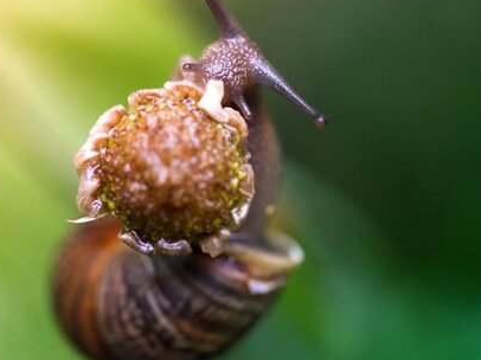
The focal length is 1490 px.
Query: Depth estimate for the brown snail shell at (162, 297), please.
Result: ~6.5 in
